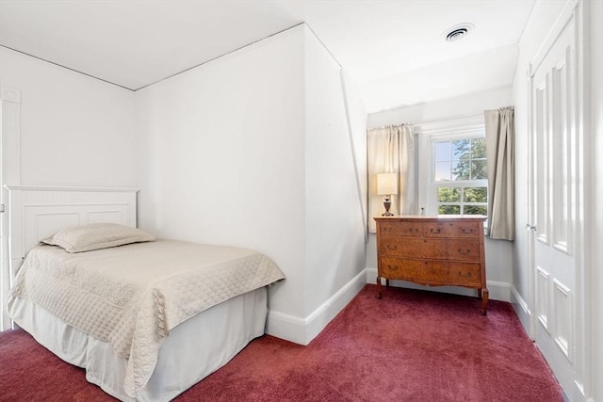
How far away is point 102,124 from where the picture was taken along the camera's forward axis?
2951 mm

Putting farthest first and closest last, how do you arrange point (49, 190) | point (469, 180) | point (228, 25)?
point (469, 180) > point (49, 190) > point (228, 25)

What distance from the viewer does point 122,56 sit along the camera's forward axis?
2516 millimetres

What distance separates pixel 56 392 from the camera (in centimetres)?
153

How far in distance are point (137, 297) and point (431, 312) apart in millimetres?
2446

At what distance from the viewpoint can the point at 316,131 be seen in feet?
7.27

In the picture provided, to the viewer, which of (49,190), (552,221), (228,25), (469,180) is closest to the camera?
(552,221)

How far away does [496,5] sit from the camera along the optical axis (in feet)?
6.19

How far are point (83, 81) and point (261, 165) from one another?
2197mm

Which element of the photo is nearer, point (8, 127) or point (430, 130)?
point (8, 127)

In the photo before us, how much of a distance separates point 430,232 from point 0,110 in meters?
3.94

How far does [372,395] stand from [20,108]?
11.6 ft

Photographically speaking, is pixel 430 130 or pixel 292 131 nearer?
pixel 292 131

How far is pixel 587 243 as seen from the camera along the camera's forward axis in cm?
121

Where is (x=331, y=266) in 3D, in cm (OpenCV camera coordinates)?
(27, 60, 248)

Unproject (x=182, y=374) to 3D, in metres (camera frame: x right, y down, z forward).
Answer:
(-0.67, 0.97, 1.53)

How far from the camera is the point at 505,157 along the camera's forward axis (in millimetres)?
2727

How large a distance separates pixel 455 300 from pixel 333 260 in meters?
1.43

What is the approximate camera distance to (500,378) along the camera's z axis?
1.60 m

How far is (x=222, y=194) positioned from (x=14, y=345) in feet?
6.18

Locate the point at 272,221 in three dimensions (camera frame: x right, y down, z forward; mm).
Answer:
(-230, 166, 2188)

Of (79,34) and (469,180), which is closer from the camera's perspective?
(79,34)

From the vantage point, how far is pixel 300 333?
6.70ft
